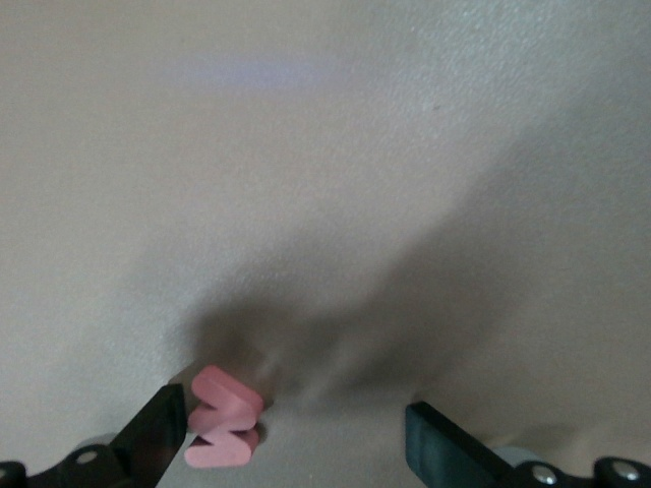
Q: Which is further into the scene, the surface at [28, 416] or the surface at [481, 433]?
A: the surface at [28, 416]
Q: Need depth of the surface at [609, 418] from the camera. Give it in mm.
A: 119 mm
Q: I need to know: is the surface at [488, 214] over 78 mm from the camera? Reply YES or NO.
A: YES
